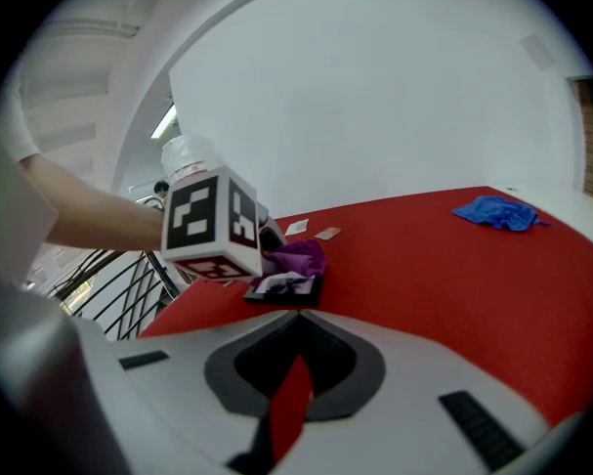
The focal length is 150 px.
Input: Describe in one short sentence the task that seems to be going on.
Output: Cloths on a table seem to be being handled or tidied with hand-held grippers.
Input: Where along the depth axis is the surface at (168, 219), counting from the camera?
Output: 9.6 cm
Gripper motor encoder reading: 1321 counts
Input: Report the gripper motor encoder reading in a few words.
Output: 1321 counts
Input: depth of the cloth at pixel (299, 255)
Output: 23.0 cm
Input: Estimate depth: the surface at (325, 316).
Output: 9.4 cm
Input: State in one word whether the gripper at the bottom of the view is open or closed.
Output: Closed
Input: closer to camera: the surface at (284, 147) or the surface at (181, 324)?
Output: the surface at (181, 324)
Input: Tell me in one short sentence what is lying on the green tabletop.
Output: The tabletop is red, not green, and there are crumpled cloths on it.
